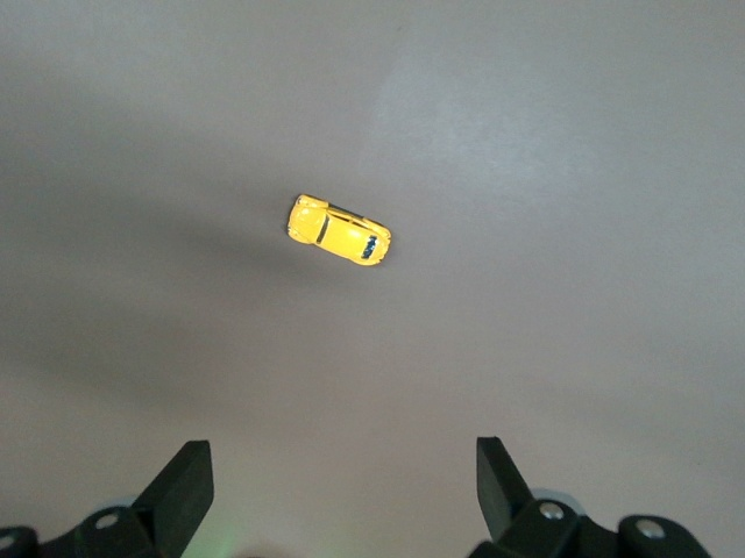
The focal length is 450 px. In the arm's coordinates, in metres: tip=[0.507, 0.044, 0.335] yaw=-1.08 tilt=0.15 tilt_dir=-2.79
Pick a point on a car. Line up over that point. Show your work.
Car: pixel (339, 231)
Where the gripper would land: (367, 262)
Offset right in the image ≈ -0.025 m
Offset up in the image ≈ 0.034 m
Image right, in the arm's axes = (cos(yaw), sin(yaw)) = (cos(-1.08), sin(-1.08)) = (0.471, -0.882)
Image up, in the arm's axes = (-sin(yaw), cos(yaw)) = (0.882, 0.471)
Move = offset right × image right + offset up × image up = -0.025 × (0.471, -0.882) + 0.034 × (0.882, 0.471) = (0.018, 0.038) m
Goal = tip + move = (0.507, 0.044) + (0.018, 0.038) = (0.525, 0.082) m
Length of the move = √(0.018² + 0.038²) = 0.042 m
Already lined up (within 0.02 m)? 0.042 ≥ 0.02, so no
